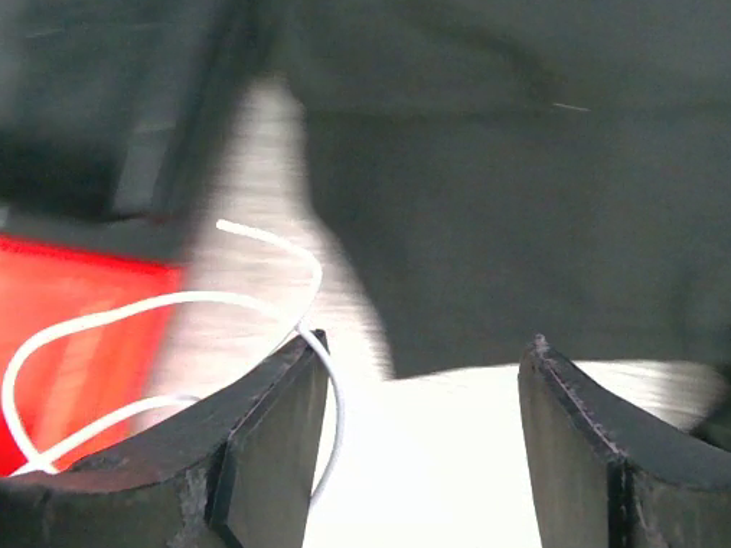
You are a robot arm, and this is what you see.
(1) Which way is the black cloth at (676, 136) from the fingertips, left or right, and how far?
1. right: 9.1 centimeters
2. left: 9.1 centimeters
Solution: 1.
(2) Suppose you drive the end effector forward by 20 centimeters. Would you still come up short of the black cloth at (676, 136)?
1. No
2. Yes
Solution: 1.
